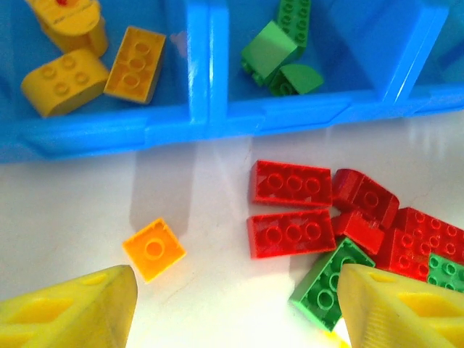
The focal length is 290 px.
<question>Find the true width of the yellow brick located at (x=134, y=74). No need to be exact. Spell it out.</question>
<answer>Three centimetres</answer>
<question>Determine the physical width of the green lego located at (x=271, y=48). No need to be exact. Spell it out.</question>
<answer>Four centimetres</answer>
